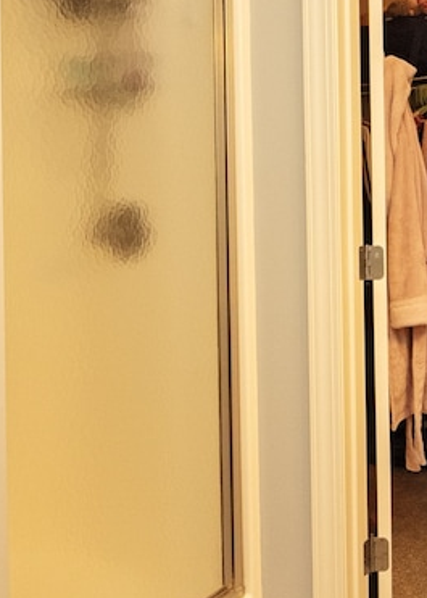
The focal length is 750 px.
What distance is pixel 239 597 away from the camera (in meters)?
1.99

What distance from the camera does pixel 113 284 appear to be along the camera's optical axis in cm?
170

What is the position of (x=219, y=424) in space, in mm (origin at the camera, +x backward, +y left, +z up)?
(-1972, -24, -331)

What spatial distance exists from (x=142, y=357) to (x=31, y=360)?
0.30 metres

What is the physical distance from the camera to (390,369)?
2193 mm

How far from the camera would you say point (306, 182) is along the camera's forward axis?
1.83m

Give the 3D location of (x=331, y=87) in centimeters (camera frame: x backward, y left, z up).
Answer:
(-178, -29, 51)

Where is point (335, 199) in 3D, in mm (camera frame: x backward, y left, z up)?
(-1781, -300, 241)

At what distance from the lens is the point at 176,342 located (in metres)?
1.86

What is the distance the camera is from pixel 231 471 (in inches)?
78.6

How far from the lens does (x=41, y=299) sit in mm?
1560

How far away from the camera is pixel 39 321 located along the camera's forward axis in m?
1.56

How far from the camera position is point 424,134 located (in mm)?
3128

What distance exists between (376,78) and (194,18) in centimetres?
48

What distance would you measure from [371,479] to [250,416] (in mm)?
386

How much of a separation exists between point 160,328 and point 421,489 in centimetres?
182

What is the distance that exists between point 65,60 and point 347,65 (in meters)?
0.66

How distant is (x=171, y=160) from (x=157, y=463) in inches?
28.5
